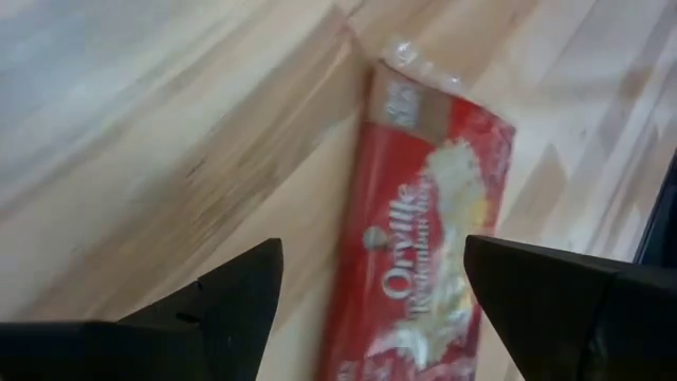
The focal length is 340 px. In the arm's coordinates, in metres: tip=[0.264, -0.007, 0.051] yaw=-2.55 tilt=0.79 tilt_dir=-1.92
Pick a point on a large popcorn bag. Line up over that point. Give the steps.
Large popcorn bag: pixel (424, 243)
Going straight down, the gripper lands at: (302, 246)
Gap right in the image ≈ 0.056 m
Gap up in the image ≈ 0.000 m
Image right, in the arm's axes = (cos(yaw), sin(yaw)) = (cos(-2.55), sin(-2.55)) = (-0.830, -0.558)
Image up, in the arm's axes = (-sin(yaw), cos(yaw)) = (0.558, -0.830)
Move = gap right × image right + gap up × image up = 0.056 × (-0.830, -0.558) + 0.000 × (0.558, -0.830) = (-0.046, -0.031) m
Goal = tip + move = (0.264, -0.007) + (-0.046, -0.031) = (0.218, -0.038) m
Length of the move = √((-0.046)² + (-0.031)²) = 0.055 m
Lined up before moving (within 0.02 m)? 0.055 ≥ 0.02, so no
